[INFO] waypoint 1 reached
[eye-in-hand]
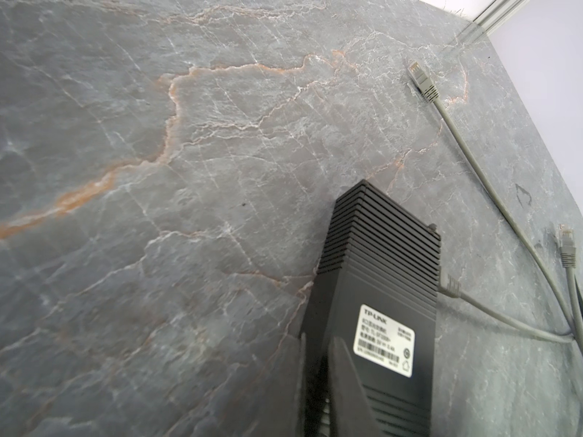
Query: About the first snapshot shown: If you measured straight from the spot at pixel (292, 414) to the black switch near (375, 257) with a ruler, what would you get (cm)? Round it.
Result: About 8 centimetres
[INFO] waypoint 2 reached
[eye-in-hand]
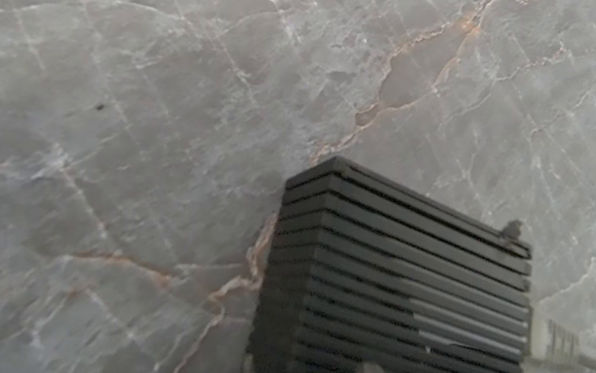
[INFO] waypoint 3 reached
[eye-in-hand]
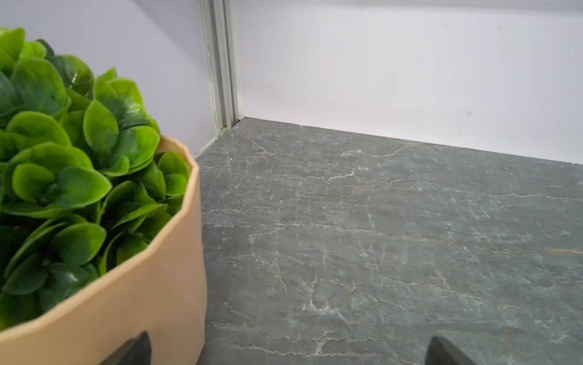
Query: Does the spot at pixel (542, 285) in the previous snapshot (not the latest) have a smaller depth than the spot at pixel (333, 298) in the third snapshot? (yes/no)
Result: Yes
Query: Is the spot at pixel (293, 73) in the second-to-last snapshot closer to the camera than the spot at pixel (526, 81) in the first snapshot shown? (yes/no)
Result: Yes
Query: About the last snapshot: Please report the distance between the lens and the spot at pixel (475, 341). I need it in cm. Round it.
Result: About 20 centimetres
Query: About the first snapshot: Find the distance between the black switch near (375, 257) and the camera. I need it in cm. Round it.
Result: About 12 centimetres
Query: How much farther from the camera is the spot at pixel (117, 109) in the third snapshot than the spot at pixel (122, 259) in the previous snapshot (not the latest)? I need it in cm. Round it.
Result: 2 centimetres
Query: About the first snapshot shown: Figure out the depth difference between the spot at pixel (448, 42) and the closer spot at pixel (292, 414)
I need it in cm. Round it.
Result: About 27 centimetres
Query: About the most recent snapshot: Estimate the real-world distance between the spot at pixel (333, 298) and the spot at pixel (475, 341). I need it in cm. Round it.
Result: About 10 centimetres
